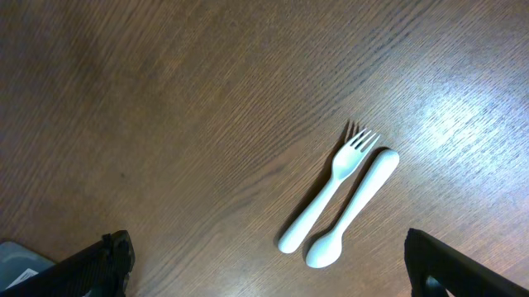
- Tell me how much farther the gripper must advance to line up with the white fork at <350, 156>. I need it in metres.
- 0.157 metres
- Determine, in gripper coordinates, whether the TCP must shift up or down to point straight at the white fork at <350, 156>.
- Down
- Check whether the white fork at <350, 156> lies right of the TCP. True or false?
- True
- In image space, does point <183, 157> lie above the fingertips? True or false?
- True
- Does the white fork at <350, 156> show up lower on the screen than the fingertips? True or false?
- False
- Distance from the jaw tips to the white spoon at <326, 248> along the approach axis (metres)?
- 0.147 metres
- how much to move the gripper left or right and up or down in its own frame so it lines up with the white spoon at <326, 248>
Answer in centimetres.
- Right 6.9 centimetres, then down 15.0 centimetres
